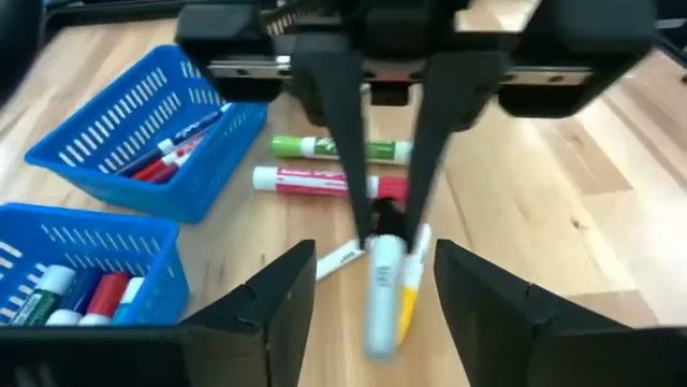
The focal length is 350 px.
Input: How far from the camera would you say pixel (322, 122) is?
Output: 17.6cm
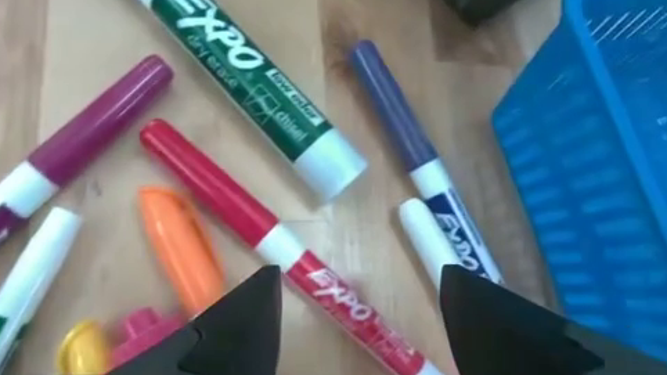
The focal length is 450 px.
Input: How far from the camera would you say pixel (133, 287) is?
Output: 12.3cm
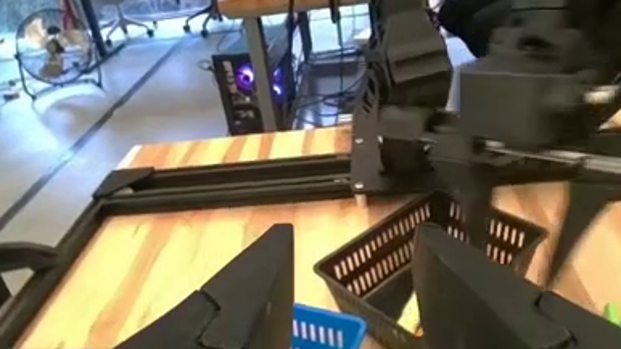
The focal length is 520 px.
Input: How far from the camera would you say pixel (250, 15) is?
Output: 174.4cm
